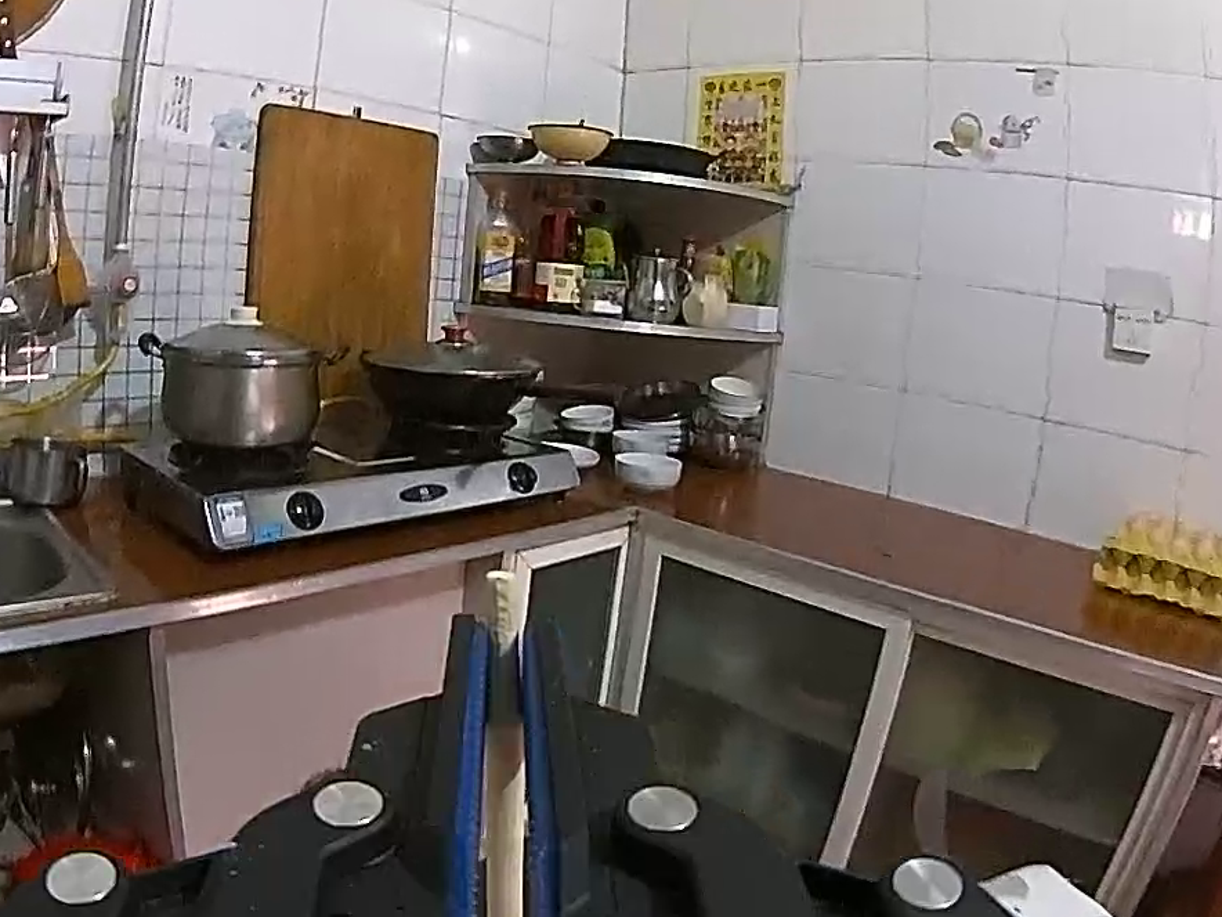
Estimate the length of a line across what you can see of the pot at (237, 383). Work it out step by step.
True size ≈ 26.4 cm
Edge pixels: (161, 406), (330, 359)
Size in the image = √((330 − 161)² + (406 − 359)²) = 175 px
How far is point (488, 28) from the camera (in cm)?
184.4
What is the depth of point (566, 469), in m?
1.51
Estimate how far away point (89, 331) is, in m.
1.33
